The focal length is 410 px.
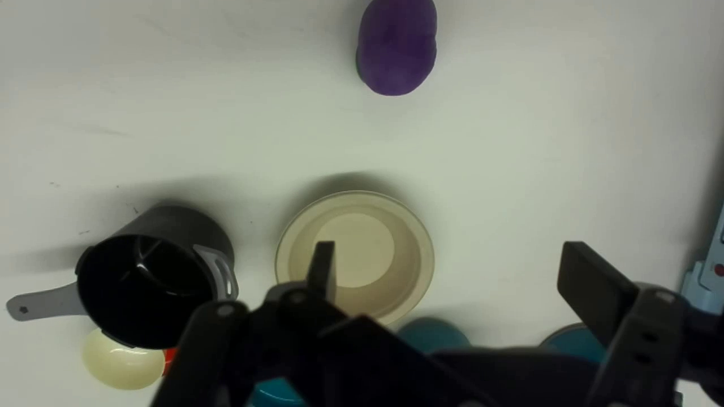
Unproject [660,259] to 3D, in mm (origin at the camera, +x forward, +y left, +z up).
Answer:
(488, -348, -63)

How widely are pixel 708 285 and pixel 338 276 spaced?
0.416m

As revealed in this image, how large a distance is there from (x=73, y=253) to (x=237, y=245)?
162 mm

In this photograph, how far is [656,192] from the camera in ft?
1.495

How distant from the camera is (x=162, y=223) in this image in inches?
14.06

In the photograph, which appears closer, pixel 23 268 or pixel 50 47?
pixel 50 47

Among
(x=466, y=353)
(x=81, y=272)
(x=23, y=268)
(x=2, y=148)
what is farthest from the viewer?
(x=23, y=268)

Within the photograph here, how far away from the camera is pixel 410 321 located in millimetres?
486

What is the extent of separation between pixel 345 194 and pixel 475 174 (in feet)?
0.459

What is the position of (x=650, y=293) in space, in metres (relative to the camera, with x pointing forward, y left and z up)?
(0.117, -0.080, -0.025)

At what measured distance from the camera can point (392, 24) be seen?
12.23 inches

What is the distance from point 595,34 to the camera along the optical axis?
0.389 meters

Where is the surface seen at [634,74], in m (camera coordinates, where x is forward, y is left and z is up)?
(0.406, -0.264, 0.128)

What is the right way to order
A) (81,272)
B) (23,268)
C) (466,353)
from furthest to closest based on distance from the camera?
(23,268) → (81,272) → (466,353)

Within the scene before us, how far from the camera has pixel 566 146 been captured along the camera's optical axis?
426mm

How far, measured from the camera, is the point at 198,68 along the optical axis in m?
0.368

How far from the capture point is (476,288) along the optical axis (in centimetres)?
47.7

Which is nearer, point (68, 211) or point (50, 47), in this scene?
point (50, 47)

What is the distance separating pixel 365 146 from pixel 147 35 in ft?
0.697

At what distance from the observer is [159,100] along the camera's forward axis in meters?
0.375

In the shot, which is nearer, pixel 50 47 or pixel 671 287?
pixel 50 47

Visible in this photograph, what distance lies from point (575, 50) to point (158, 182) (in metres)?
0.417

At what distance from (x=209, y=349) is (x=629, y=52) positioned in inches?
17.95
